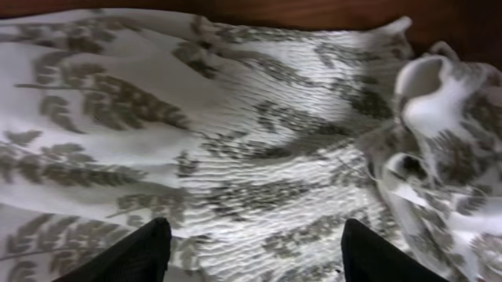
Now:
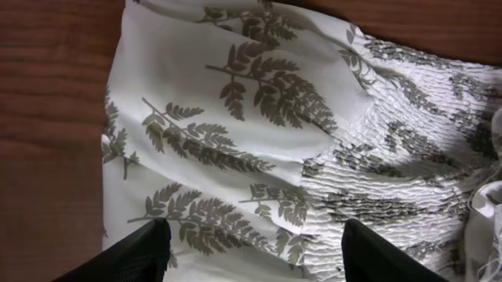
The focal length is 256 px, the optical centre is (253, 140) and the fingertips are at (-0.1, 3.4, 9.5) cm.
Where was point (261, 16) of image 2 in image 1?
[85, 25]
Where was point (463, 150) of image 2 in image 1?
[351, 116]
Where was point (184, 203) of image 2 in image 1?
[57, 232]
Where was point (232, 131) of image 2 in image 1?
[88, 147]
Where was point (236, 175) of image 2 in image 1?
[106, 190]
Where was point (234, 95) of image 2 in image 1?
[56, 109]
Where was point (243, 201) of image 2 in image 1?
[110, 216]
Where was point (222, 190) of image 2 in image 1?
[86, 210]
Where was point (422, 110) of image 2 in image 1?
[294, 85]
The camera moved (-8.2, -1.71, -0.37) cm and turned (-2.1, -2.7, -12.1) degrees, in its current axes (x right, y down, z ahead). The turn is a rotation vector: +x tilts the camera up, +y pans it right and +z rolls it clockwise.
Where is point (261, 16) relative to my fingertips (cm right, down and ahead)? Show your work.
In image 1: (85, 25)
Lens distortion: small
Without the rotation = (85, 25) rotated by (2.1, 2.7, 12.1) degrees = (127, -15)
Parallax in x = 127 - 261 = -134 px
Pixels from centre = 127 - 253 = -126 px
Depth = (focal length * move right - pixels from centre * move ahead) / parallax = (256 * (-8.2) - (-126) * (-0.37)) / (-134) = (-2099.2 - 46.62) / (-134) = -2145.82 / (-134) = 16.0 cm
Right of the camera = (x - centre x) * depth / focal length = (261 - 253) * 16.0 / 256 = 0.5 cm
Down from the camera = (y - centre y) * depth / focal length = (16 - 140) * 16.0 / 256 = -7.8 cm
From the fingertips = (right, down, depth) - fingertips = (0.5, -7.8, 16.0) - (-0.1, 3.4, 9.5) = (0.6, -11.2, 6.5) cm
Between the fingers? no
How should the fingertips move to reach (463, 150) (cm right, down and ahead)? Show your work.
In image 1: (351, 116)
Lens distortion: small
Without the rotation = (351, 116) rotated by (2.1, 2.7, 12.1) degrees = (369, 129)
Parallax in x = 369 - 463 = -94 px
Pixels from centre = 369 - 253 = 116 px
Depth = (focal length * move right - pixels from centre * move ahead) / parallax = (256 * (-8.2) - 116 * (-0.37)) / (-94) = (-2099.2 - (-42.92)) / (-94) = -2056.28 / (-94) = 21.9 cm
Right of the camera ≈ 18.3 cm
Down from the camera ≈ 0.8 cm
From the fingertips = (right, down, depth) - fingertips = (18.3, 0.8, 21.9) - (-0.1, 3.4, 9.5) = (18.4, -2.6, 12.4) cm
Between the fingers? no
